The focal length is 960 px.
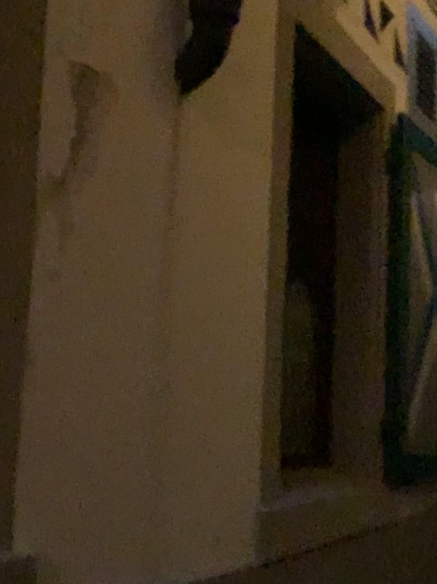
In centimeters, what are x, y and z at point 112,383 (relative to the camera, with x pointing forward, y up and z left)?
(213, -20, 23)

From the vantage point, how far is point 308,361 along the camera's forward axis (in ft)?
13.0

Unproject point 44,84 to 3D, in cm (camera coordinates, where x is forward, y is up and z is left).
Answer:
(195, 41, 35)

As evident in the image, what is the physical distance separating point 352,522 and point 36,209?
76.9 inches

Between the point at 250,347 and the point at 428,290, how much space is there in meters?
1.65

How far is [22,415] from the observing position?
1867 millimetres

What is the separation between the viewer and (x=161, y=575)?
2299 millimetres

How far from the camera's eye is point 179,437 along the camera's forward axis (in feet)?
7.86

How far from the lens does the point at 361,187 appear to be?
12.8 ft

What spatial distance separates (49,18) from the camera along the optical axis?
6.43 feet

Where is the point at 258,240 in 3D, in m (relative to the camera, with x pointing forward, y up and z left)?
(2.78, 0.15, -0.12)

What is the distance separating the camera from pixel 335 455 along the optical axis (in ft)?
12.4

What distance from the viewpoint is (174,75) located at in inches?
92.4

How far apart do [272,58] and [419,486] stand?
2116 mm

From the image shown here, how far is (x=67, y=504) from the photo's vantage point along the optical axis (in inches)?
78.0
